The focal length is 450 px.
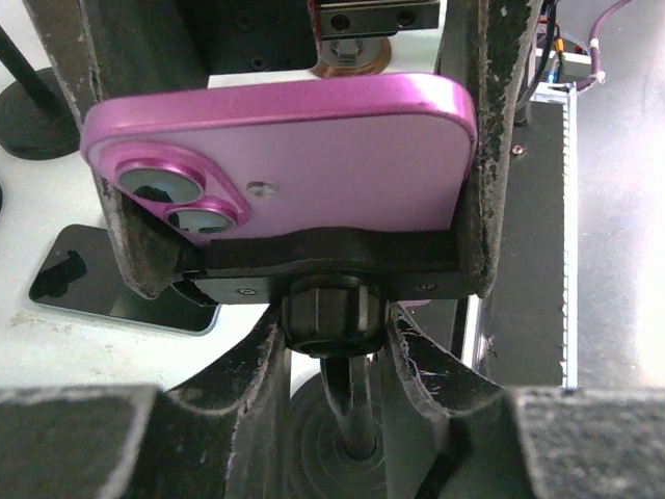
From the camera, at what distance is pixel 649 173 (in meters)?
0.380

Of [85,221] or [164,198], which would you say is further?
[85,221]

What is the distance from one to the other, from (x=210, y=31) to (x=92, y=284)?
280mm

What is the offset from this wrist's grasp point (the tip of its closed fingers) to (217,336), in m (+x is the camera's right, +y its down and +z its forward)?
(-0.088, 0.046, 0.183)

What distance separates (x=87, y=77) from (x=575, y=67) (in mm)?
485

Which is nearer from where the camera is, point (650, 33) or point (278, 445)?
point (278, 445)

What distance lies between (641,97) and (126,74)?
0.488 m

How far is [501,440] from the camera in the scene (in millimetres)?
36

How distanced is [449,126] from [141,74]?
77 mm

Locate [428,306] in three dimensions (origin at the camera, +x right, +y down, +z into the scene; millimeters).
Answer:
(73, 43, 334)

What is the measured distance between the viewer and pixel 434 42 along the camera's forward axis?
47.7 cm

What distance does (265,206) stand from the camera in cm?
9.6

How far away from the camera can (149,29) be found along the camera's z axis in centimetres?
11.0

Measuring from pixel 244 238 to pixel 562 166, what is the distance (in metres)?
0.362

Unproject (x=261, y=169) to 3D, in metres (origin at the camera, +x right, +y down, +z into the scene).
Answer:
(-0.013, -0.015, 0.083)

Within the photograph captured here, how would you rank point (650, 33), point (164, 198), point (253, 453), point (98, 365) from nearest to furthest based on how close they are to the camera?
point (253, 453) < point (164, 198) < point (98, 365) < point (650, 33)

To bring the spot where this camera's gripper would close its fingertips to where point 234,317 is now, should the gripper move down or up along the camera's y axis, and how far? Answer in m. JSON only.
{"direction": "down", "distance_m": 0.033}

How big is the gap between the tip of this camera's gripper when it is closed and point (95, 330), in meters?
0.265

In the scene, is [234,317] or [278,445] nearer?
[278,445]

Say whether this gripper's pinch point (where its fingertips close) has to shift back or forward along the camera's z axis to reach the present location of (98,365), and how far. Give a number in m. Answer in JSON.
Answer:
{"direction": "forward", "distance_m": 0.177}

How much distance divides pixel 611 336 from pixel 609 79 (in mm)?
276

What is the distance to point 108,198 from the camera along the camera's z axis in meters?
0.096

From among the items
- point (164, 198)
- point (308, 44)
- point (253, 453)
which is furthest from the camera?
point (308, 44)

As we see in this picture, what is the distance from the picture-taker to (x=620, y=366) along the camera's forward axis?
30.3cm

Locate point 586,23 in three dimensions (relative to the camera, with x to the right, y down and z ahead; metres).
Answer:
(0.280, -0.249, 0.478)

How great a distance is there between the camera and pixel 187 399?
6.7 centimetres

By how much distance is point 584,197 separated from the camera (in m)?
0.371
